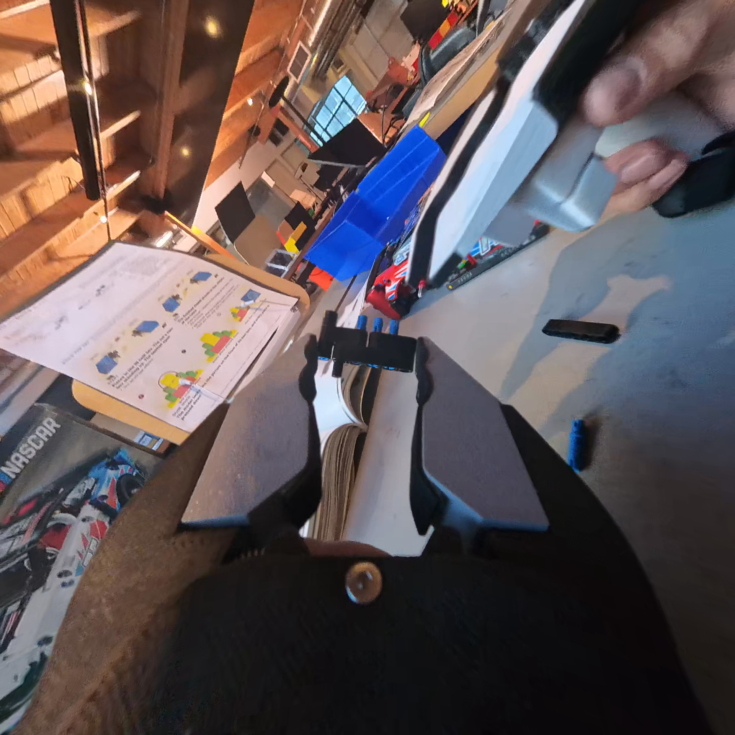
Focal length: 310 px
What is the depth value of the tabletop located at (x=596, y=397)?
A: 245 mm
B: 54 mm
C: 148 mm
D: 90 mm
C
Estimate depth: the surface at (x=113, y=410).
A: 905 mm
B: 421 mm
B
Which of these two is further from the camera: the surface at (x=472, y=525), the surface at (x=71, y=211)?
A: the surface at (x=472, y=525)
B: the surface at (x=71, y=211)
B
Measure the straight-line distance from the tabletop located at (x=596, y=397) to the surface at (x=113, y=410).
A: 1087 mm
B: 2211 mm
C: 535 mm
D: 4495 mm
C
